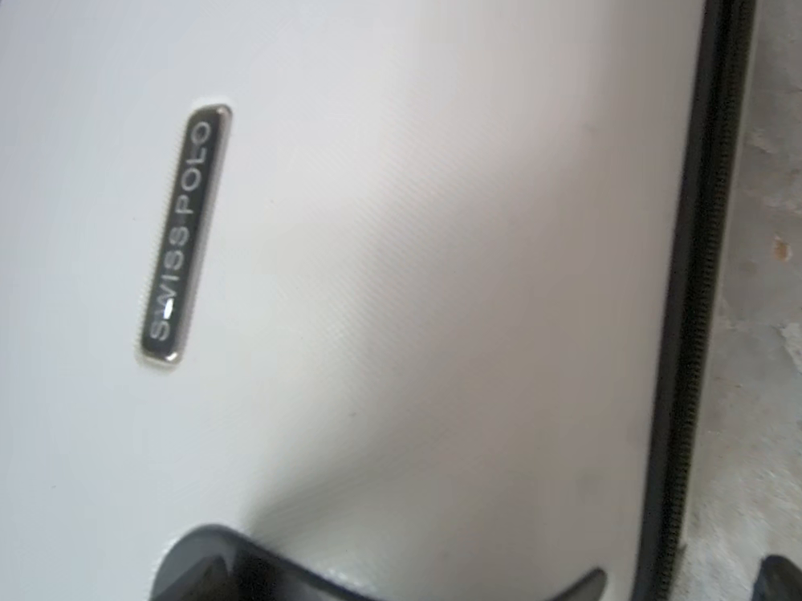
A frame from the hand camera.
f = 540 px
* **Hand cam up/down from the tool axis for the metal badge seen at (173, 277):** Up.
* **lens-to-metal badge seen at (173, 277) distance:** 12.3 centimetres.
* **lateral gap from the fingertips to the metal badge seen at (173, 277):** 6.8 centimetres left.
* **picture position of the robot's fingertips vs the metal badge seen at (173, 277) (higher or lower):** Lower.
